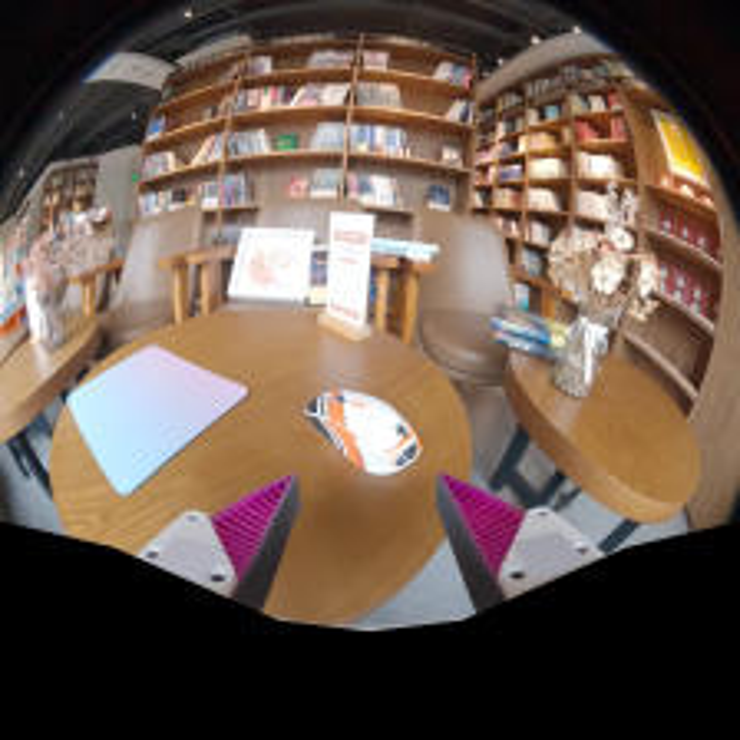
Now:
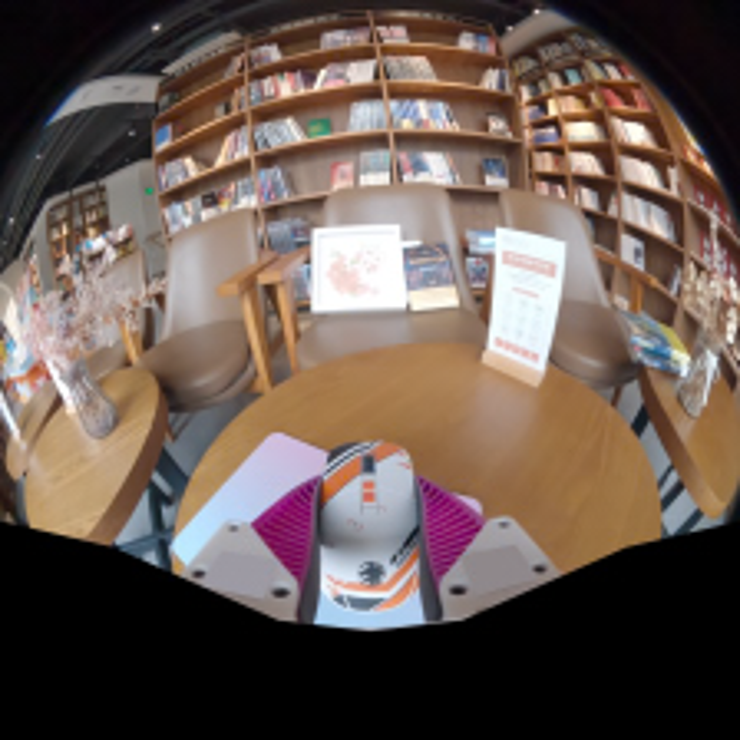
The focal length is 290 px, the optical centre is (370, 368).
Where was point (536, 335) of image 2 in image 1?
[356, 296]
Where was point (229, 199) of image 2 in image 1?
[196, 197]
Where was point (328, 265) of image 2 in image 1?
[249, 259]
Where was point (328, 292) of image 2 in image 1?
[244, 281]
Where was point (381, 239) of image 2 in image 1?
[297, 242]
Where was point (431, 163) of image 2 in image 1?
[376, 186]
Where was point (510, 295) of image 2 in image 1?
[338, 265]
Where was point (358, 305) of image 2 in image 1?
[266, 294]
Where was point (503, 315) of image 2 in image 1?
[334, 281]
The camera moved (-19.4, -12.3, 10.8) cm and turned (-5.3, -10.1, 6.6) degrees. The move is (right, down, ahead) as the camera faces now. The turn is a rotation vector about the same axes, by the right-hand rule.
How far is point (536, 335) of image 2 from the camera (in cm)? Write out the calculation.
Match in image 1: (356, 296)
Lens distortion: too large to triangulate
Estimated depth ≈ 36.2 cm
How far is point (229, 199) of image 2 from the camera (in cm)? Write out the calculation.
Match in image 1: (196, 197)
Lens distortion: too large to triangulate
Estimated depth ≈ 155.5 cm
